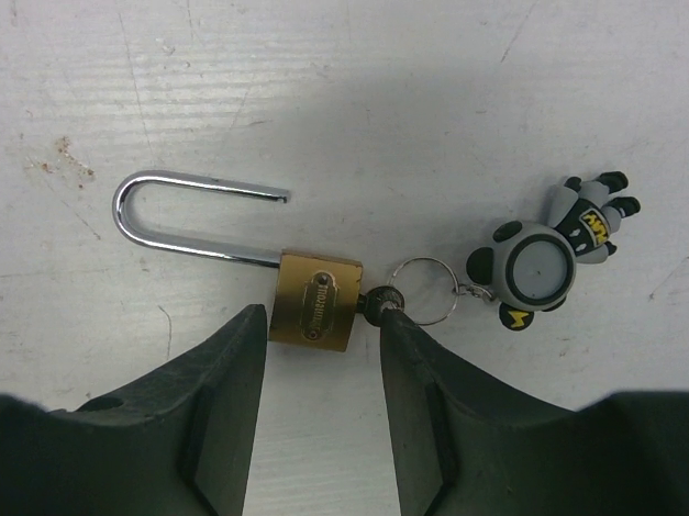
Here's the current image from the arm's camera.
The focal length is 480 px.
Input: What's the range from the camera to the spot at (x=126, y=71) (centimetres)? Number only.
Output: 13.8
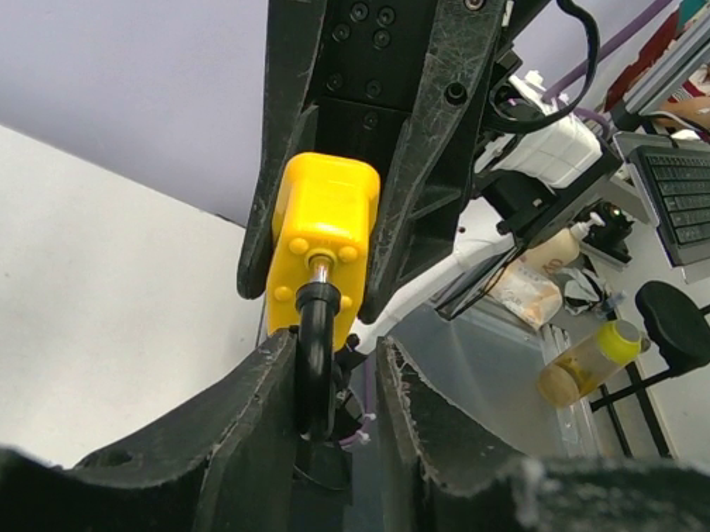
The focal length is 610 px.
Input: What's the range from the camera to the spot at (x=469, y=463) (centimetres)? Number only.
Output: 7.1
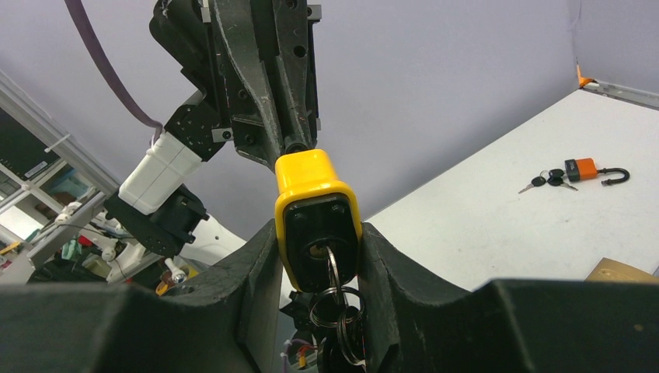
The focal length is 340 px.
Input: What's the range from the camera to the spot at (x=19, y=144) (centimetres)? Number only.
Output: 68.5
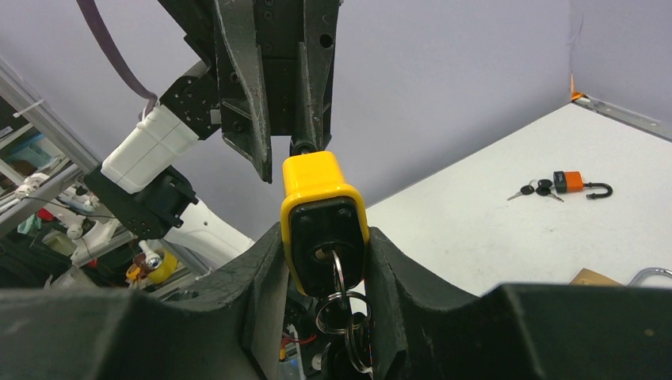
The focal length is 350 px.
Input: What's the range from the camera to the spot at (x=488, y=62) (centimetres)? Number only.
Output: 76.8
